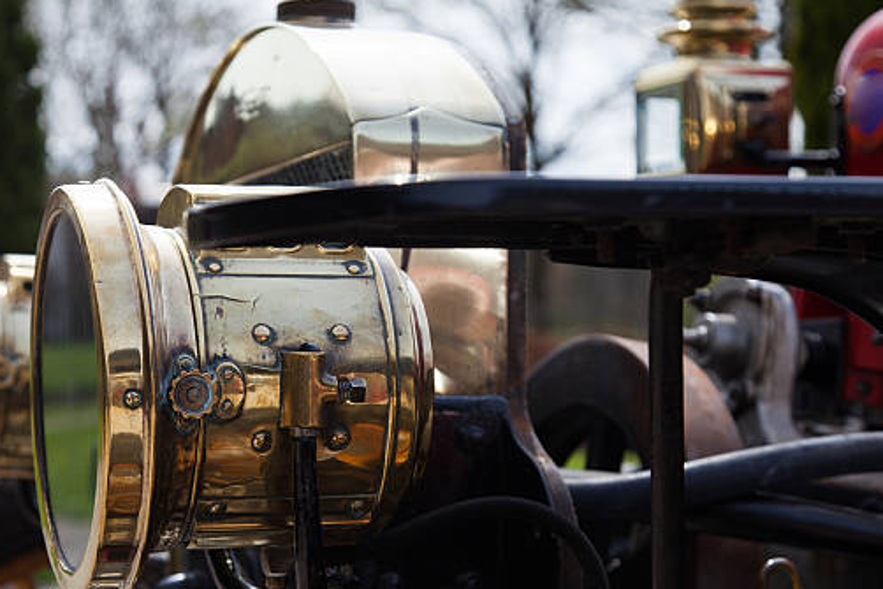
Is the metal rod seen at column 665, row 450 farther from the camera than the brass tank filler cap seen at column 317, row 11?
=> no
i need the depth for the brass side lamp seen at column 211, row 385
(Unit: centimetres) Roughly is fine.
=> 117 centimetres
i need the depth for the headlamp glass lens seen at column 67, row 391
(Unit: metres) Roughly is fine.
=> 1.41 metres
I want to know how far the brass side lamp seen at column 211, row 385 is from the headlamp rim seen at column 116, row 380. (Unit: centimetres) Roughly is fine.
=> 5 centimetres
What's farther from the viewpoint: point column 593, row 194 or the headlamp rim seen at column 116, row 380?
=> the headlamp rim seen at column 116, row 380
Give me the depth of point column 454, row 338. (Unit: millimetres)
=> 1455 millimetres
